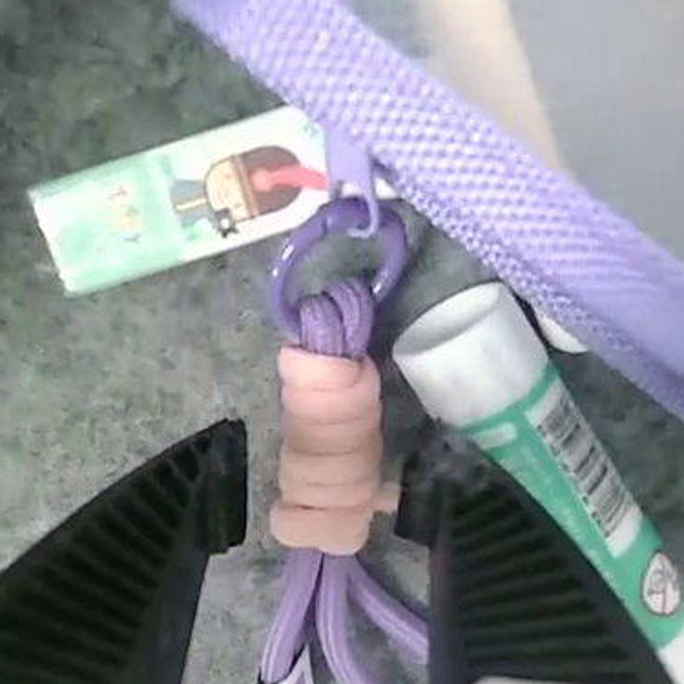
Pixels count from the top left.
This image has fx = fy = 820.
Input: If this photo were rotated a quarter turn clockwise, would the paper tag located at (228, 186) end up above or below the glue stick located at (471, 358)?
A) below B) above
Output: B
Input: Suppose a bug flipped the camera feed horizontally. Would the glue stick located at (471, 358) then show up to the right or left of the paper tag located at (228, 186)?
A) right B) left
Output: B
